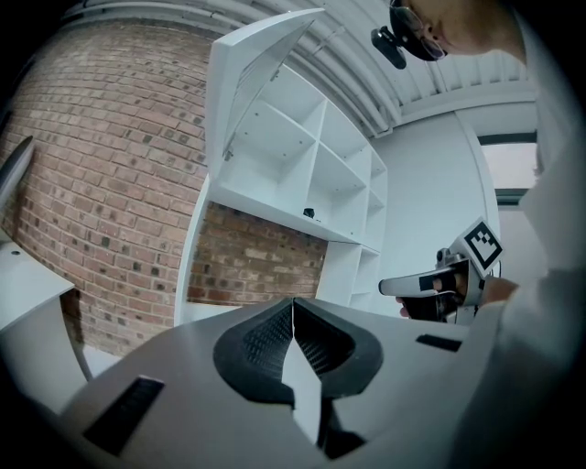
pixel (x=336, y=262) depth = 763 millimeters.
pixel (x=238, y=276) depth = 636 millimeters.
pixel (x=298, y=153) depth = 567 millimeters.
